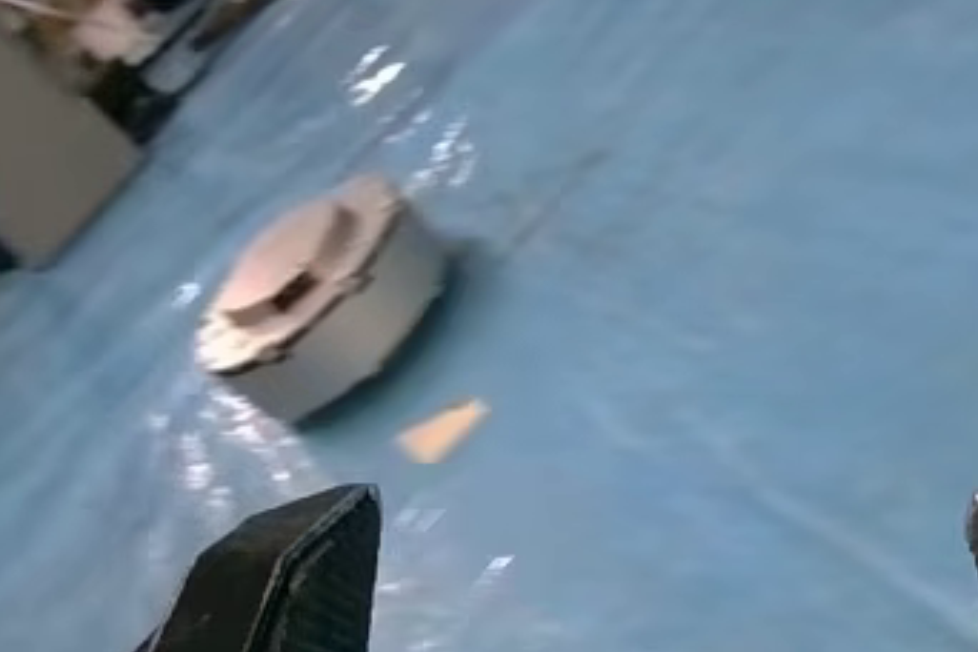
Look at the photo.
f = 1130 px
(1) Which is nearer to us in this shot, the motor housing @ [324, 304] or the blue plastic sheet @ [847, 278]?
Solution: The blue plastic sheet
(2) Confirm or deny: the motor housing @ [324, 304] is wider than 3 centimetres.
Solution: Yes
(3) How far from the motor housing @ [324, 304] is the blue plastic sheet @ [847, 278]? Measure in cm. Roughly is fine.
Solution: 15 centimetres
